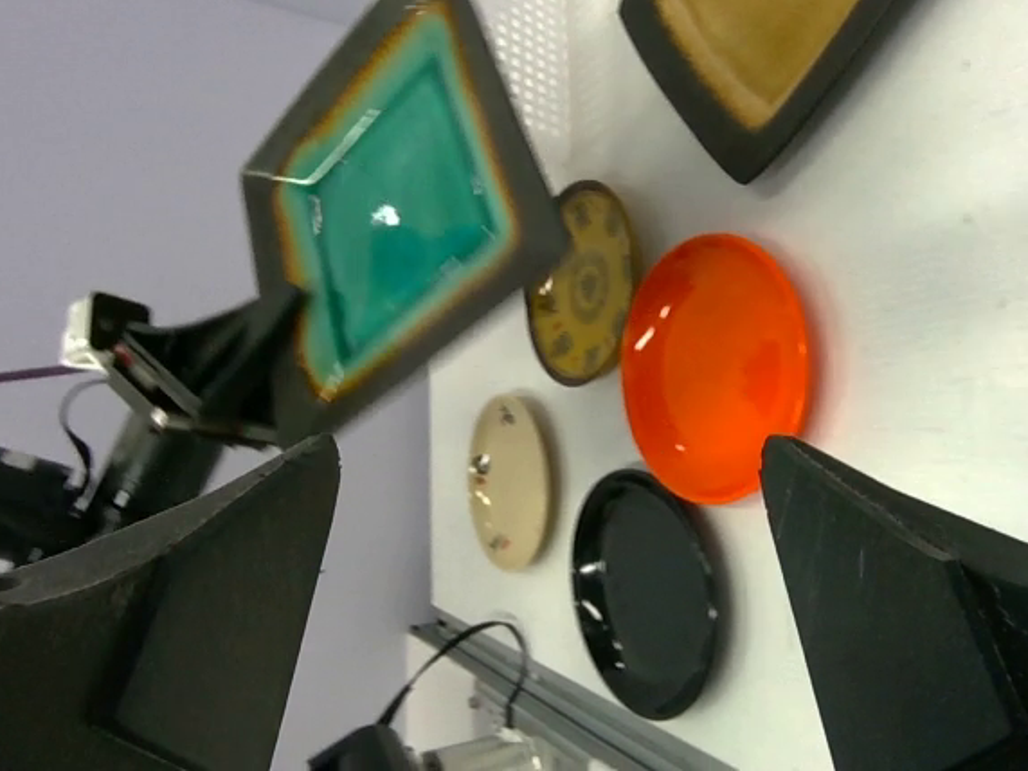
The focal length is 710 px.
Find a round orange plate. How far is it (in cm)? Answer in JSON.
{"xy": [715, 346], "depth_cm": 40.2}
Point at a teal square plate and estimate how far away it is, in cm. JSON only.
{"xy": [398, 202], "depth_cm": 31.6}
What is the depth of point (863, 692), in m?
0.102
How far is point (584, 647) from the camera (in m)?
0.477
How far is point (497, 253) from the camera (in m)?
0.273
